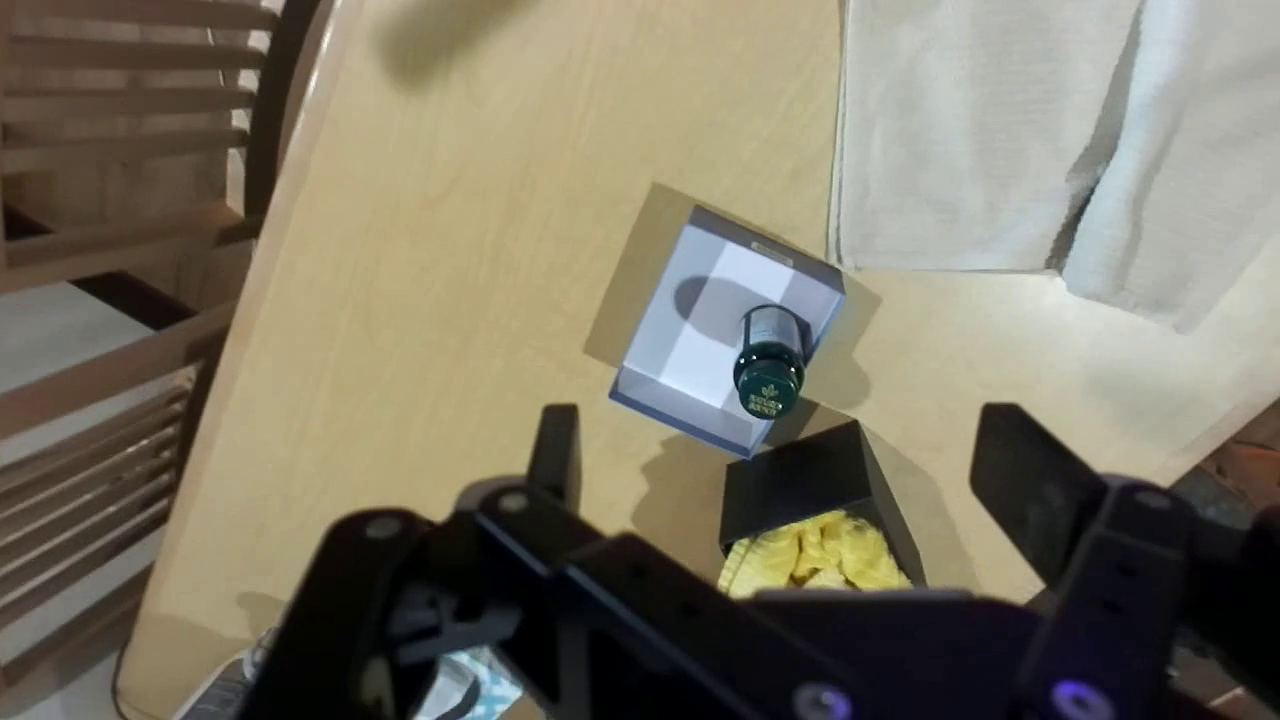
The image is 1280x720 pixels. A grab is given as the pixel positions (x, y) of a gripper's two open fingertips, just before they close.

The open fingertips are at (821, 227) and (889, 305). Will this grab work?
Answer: No

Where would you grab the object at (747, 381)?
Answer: [[738, 325], [814, 402]]

